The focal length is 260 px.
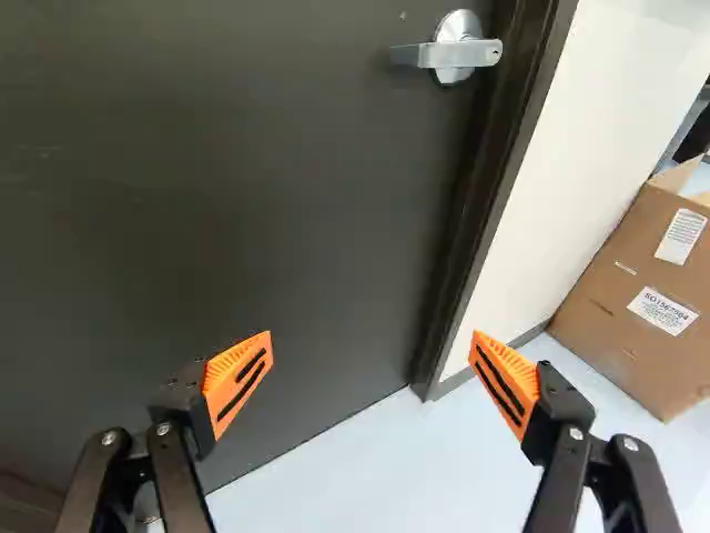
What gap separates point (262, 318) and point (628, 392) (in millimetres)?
1321

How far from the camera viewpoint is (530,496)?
704 mm

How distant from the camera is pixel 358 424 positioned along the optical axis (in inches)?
32.12

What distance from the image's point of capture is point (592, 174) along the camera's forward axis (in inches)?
23.86

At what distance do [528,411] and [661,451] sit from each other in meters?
1.22

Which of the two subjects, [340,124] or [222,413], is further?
[340,124]

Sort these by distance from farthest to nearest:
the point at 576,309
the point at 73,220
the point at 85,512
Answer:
the point at 576,309 > the point at 73,220 > the point at 85,512

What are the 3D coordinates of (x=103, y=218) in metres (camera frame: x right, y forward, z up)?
(-0.266, 0.262, 0.060)

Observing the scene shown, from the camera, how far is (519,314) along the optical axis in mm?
904

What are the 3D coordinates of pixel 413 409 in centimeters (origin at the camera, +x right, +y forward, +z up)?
(15.3, 86.6, -43.2)

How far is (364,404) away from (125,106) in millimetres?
860

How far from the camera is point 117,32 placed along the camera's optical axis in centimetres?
20.2

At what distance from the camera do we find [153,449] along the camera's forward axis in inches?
3.79

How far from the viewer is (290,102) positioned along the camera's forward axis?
0.994 feet

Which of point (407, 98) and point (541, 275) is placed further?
point (541, 275)

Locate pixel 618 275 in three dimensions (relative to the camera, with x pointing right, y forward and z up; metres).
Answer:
(0.879, 0.913, 0.004)

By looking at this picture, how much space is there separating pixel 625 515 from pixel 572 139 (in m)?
0.61

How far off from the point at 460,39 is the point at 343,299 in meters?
0.43

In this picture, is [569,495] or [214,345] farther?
[214,345]

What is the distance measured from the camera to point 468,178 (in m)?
0.49

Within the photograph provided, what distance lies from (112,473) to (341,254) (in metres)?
0.39

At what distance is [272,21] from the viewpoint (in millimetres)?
256

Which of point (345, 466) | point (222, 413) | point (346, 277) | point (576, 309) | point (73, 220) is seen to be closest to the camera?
point (222, 413)
